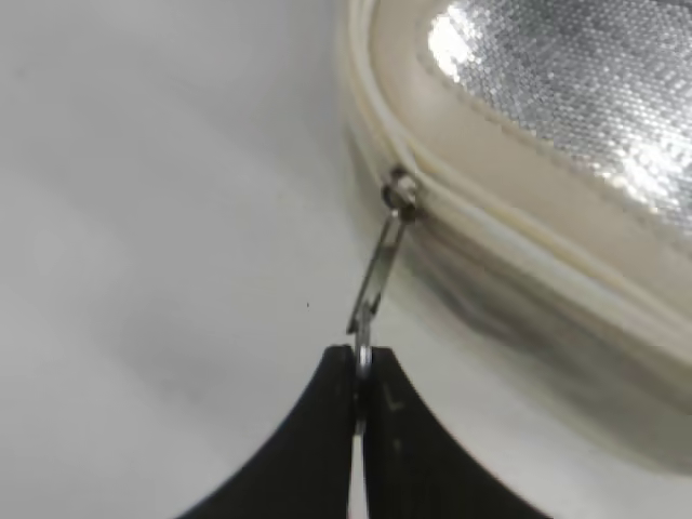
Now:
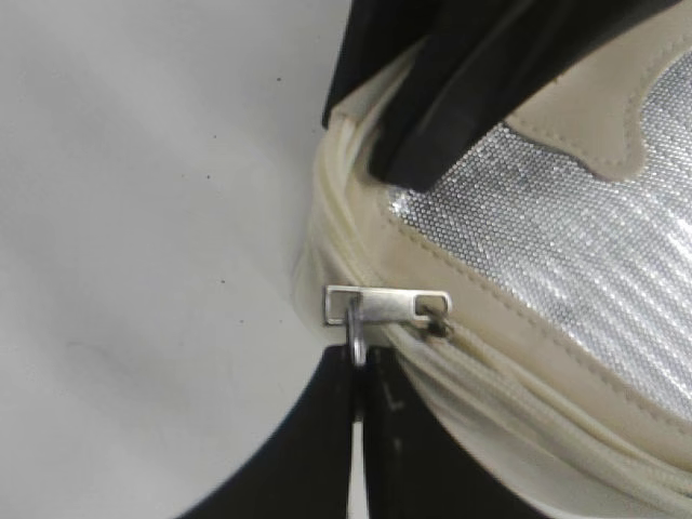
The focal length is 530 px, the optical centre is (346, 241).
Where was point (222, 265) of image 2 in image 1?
[305, 290]
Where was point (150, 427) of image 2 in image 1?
hidden
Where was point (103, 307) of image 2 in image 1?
[188, 350]
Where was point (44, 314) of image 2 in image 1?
[131, 363]
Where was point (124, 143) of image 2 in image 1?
[189, 173]
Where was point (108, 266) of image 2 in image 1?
[188, 305]
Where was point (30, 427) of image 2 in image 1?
[130, 486]
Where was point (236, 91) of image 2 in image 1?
[296, 100]
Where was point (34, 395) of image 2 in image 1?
[129, 450]
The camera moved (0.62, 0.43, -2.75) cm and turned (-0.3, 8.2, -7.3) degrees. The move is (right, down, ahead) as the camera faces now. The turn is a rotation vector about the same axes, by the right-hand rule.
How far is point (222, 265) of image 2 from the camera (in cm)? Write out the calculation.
Match in image 1: (305, 290)
Lens distortion: small
With the camera's turn undone = (305, 290) rotated by (0.3, -8.2, 7.3) degrees = (222, 278)
Shift in y = 278 − 265 = 13 px
Pixels from centre = 278 − 241 = 37 px
Depth = (focal length × move down − pixels from centre × move ahead) ÷ shift = (530 × 0.43 − 37 × (-2.75)) ÷ 13 = (227.9 − (-101.75)) ÷ 13 = 329.65 ÷ 13 = 25.4 cm
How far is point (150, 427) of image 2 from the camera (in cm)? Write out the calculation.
Match in image 1: hidden, so can't triangulate
Depth ≈ 23.2 cm
